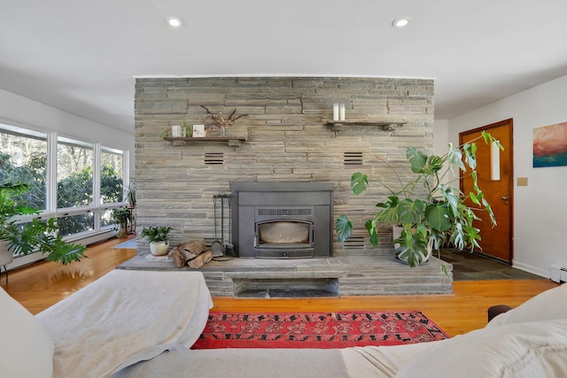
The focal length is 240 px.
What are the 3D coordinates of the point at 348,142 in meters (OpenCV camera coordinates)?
(0.78, -0.56, 2.92)

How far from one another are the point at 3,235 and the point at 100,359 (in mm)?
3022

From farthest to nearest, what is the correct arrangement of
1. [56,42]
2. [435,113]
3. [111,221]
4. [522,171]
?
[111,221] → [435,113] → [522,171] → [56,42]

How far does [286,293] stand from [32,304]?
94.2 inches

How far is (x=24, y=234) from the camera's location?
2.73 m

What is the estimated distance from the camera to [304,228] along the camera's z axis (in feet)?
9.45

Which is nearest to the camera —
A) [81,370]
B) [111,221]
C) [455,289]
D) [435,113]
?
[81,370]

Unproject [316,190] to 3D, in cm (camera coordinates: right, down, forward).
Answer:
(38, 2, 281)

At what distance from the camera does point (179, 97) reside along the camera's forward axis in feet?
9.45

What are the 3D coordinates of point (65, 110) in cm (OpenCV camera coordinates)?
(-363, -131, 404)

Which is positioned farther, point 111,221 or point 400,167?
point 111,221

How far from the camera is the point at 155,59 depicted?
246cm

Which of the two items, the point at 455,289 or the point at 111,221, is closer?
the point at 455,289

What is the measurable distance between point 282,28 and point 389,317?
8.34 feet

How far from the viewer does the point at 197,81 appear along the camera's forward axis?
9.40 feet

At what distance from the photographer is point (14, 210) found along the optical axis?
8.84 ft

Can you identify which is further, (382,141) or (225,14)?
(382,141)

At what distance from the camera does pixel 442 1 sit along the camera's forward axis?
66.4 inches

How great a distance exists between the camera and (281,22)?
190 centimetres

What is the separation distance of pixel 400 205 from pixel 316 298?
1.21m

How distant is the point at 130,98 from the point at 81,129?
1.76 meters

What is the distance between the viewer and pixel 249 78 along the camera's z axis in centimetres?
286

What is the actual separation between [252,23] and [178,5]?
0.54 meters
